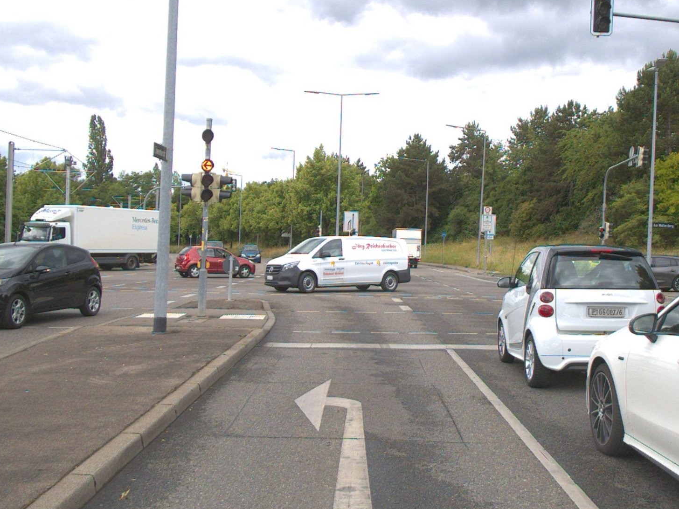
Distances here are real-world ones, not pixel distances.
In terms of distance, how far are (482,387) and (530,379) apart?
2.54ft

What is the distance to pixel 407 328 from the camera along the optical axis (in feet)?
46.8

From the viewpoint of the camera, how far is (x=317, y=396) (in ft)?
25.2

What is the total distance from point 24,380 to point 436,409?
4.12 metres

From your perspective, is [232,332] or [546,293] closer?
[546,293]

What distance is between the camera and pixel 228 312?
657 inches

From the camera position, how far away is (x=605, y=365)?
5.82 meters

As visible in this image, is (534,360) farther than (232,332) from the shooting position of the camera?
No

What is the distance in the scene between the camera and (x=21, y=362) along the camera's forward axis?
354 inches

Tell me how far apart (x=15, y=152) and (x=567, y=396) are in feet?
152

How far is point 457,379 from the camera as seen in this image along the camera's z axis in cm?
873

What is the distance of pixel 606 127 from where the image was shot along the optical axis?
64.3 metres

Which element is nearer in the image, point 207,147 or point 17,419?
point 17,419

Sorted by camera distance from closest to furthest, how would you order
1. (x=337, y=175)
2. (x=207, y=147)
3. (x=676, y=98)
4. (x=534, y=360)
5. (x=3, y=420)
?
1. (x=3, y=420)
2. (x=534, y=360)
3. (x=207, y=147)
4. (x=676, y=98)
5. (x=337, y=175)

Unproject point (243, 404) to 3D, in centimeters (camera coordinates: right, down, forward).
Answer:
(-92, 137, 729)

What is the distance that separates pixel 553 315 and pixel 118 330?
7153 millimetres

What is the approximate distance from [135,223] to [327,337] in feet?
118

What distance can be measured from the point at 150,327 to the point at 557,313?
775cm

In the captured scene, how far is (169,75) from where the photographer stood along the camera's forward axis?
11.7 m

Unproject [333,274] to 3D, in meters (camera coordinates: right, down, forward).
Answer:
(-0.20, 0.64, 25.49)

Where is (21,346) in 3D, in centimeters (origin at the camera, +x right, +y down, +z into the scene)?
(-461, 128, 1119)

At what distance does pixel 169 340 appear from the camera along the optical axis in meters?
10.8

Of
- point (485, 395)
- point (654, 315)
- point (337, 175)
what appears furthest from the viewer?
point (337, 175)
